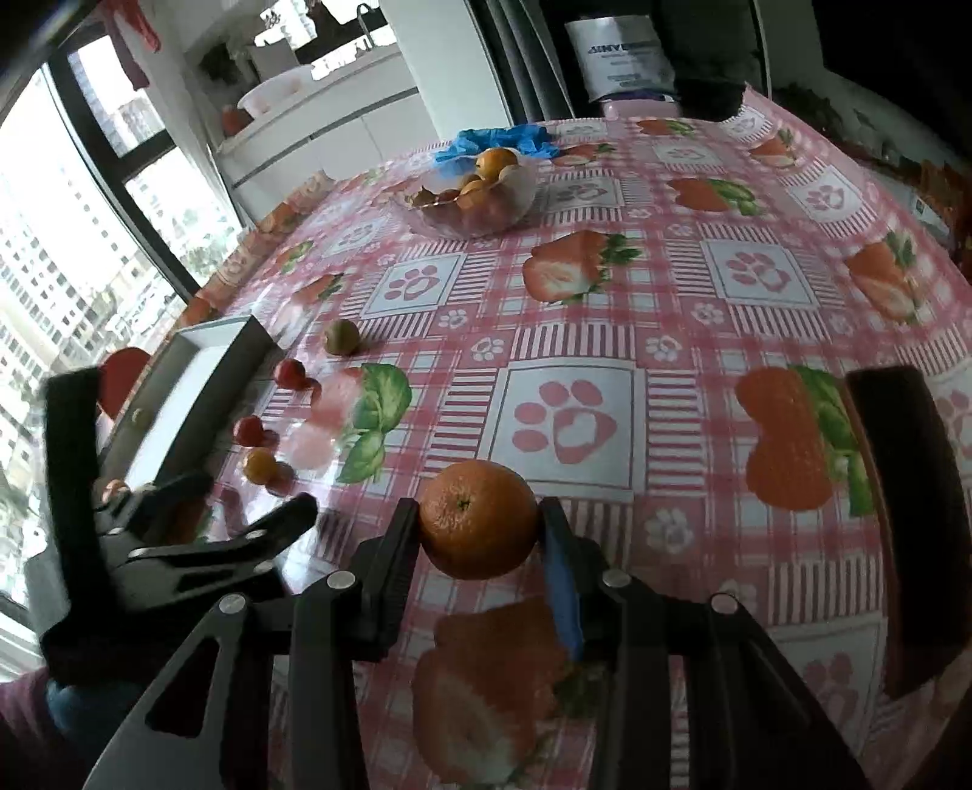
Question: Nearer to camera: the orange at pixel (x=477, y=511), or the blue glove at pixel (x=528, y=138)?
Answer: The orange is the nearer one.

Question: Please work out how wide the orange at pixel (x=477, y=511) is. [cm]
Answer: I'd estimate 3.4 centimetres.

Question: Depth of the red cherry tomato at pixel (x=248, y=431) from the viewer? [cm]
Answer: I'd estimate 22.4 centimetres.

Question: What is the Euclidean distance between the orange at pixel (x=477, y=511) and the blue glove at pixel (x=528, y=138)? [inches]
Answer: Estimated: 19.7 inches.

